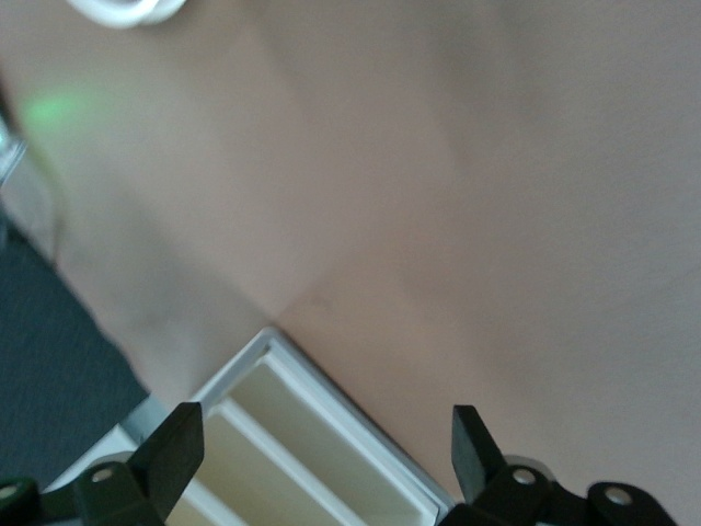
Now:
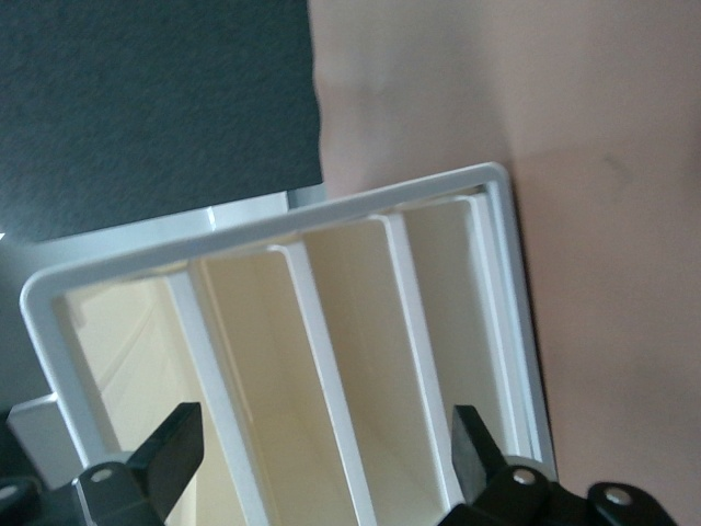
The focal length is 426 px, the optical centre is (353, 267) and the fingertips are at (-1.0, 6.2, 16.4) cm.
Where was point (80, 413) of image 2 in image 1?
out of view
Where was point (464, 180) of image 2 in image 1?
[255, 348]
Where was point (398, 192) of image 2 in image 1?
[224, 377]
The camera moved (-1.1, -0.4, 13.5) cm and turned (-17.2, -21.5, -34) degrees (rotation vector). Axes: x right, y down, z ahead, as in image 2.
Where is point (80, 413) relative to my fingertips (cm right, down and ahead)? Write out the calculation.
Same point in image 1: out of view, so can't triangulate
Depth ≈ 21.5 cm
Right of the camera ≈ -14.0 cm
Down from the camera ≈ 7.5 cm
Offset = (right, down, depth) − fingertips = (-14.0, 7.5, 21.5) − (-1.0, 6.2, 16.4) = (-13.0, 1.3, 5.1) cm
Would the fingertips close on that exact spot? no
